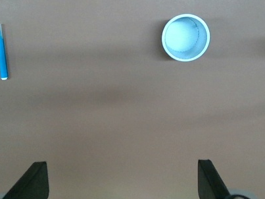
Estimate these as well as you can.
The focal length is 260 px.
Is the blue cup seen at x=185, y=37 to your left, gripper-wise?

no

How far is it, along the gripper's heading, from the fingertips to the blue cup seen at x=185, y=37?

about 42.0 cm

